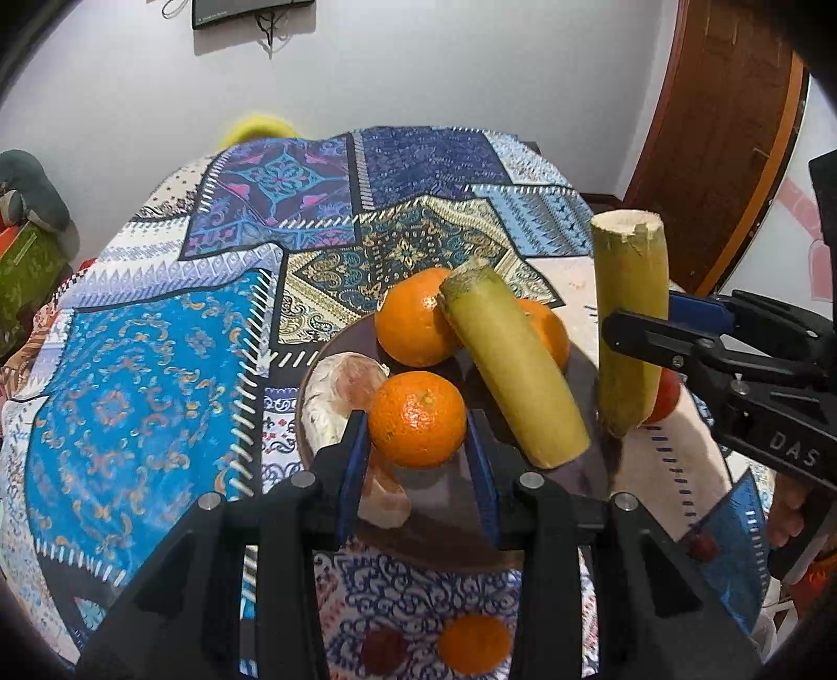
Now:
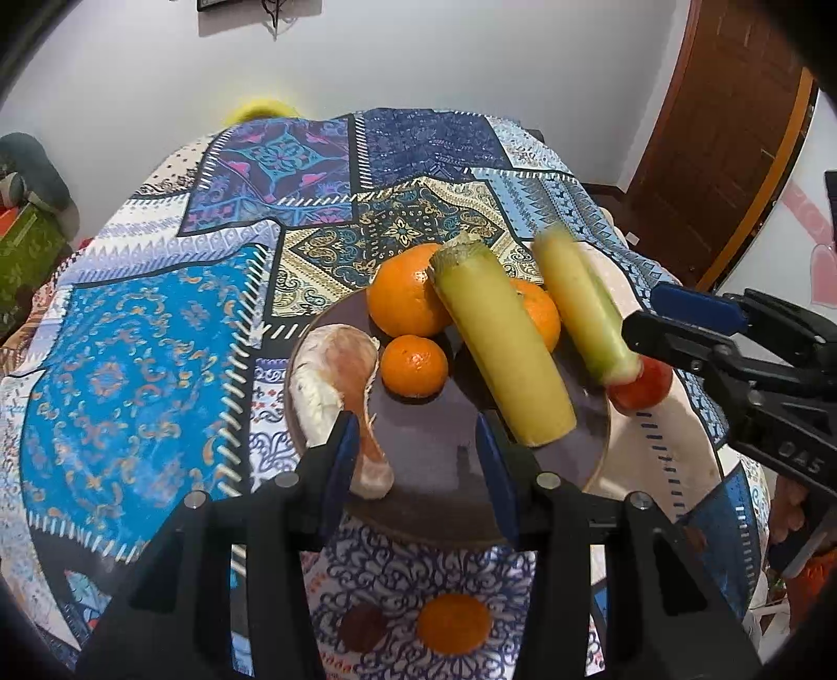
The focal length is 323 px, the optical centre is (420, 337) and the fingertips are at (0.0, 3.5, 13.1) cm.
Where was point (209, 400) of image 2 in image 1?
[219, 431]
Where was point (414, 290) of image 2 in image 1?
[424, 317]
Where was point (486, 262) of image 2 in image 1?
[495, 286]
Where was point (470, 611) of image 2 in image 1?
[490, 632]
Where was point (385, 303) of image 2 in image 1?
[394, 329]
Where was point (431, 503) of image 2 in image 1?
[448, 529]
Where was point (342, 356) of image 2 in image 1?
[353, 385]
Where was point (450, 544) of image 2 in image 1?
[467, 569]
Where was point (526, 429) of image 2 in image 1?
[540, 451]
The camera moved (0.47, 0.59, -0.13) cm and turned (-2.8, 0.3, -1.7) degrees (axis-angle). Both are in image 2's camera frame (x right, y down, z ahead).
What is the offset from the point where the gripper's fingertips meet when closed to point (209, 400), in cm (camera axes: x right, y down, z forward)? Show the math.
In image 1: (219, 431)
Lens distortion: too large to triangulate
Estimated depth ~ 15.5 cm
Right of the camera ~ -12.2 cm
Down from the camera ~ 3.7 cm
From the fingertips = (right, down, depth) - fingertips = (-12.2, 3.7, 15.5) - (0.0, 3.5, 13.1) = (-12.2, 0.2, 2.4) cm
Between the fingers? no
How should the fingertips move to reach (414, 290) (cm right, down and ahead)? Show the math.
In image 1: (424, 317)
Lens distortion: small
Without the rotation = (424, 317) rotated by (2.8, -0.3, 1.7) degrees = (423, 301)
Shift in y = 301 - 290 = 11 px
Pixels from centre = 301 - 337 = -36 px
Depth = (focal length * move down - pixels from centre * move ahead) / shift = (323 * 0.59 - (-36) * (-0.13)) / 11 = (190.57 - 4.68) / 11 = 185.89 / 11 = 16.9 cm
Right of the camera = (x - centre x) * depth / focal length = (414 - 420) * 16.9 / 323 = -0.3 cm
Down from the camera = (y - centre y) * depth / focal length = (290 - 337) * 16.9 / 323 = -2.5 cm
From the fingertips = (right, down, depth) - fingertips = (-0.3, -2.5, 16.9) - (0.0, 3.5, 13.1) = (-0.3, -6.0, 3.8) cm
Between the fingers? no
